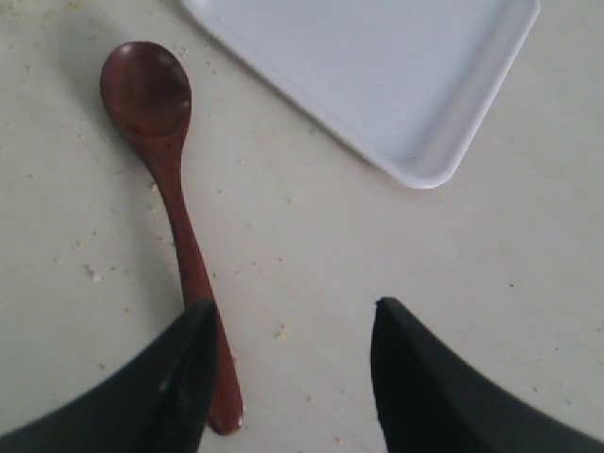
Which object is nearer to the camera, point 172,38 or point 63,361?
point 63,361

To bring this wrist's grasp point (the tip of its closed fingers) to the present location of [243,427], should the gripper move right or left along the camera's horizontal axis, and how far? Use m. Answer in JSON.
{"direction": "left", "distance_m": 0.022}

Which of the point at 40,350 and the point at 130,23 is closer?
the point at 40,350

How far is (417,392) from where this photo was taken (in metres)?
0.09

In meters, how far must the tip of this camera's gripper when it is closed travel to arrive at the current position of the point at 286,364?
0.10

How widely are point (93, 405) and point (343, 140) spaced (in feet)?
0.70

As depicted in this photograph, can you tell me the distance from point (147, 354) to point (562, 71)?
0.41 m

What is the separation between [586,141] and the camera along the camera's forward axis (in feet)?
1.16

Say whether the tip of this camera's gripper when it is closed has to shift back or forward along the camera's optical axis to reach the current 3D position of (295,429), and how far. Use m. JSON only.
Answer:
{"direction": "forward", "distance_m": 0.077}

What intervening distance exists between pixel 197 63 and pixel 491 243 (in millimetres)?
199

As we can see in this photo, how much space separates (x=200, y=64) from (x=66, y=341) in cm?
15.6

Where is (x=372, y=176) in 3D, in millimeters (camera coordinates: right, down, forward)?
(42, -18, 269)

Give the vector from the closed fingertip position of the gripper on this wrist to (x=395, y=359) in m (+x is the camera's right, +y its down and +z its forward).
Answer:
(0.021, 0.000, -0.022)

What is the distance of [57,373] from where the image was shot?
177 millimetres

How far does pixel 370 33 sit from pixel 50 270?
0.799 feet

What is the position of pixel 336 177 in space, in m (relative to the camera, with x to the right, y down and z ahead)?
(0.020, -0.016, 0.260)

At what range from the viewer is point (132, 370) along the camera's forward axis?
3.20 inches

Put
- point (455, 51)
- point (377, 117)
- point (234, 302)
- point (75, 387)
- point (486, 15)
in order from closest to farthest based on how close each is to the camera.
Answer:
point (75, 387), point (234, 302), point (377, 117), point (455, 51), point (486, 15)

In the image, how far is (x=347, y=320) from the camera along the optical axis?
226 millimetres

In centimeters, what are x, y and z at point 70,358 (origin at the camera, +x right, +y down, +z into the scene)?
(-8.8, 5.8, 18.1)

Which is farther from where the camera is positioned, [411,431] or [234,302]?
[234,302]

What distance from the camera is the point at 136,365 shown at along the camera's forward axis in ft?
0.27

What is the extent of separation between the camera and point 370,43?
314 mm

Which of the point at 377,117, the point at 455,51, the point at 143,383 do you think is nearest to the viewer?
the point at 143,383

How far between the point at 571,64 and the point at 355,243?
28.2 cm

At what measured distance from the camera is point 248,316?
21.1cm

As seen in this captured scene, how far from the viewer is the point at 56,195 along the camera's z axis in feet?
0.67
